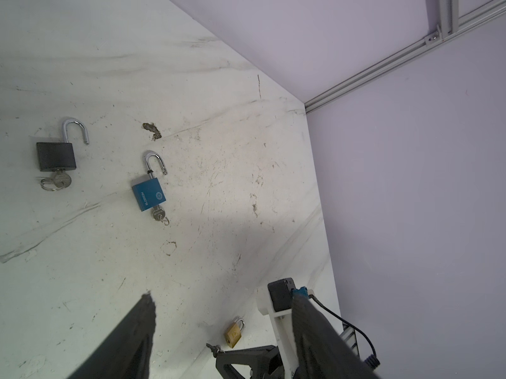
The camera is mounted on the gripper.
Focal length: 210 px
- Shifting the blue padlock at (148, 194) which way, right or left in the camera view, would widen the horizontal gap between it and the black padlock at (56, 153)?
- Right.
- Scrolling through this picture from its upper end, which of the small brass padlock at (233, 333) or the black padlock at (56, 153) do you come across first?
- The black padlock.
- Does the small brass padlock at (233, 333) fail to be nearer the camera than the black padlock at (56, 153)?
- Yes.
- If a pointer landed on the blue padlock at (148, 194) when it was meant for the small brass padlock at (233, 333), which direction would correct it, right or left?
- Right.
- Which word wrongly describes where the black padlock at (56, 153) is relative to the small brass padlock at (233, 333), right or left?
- Right.
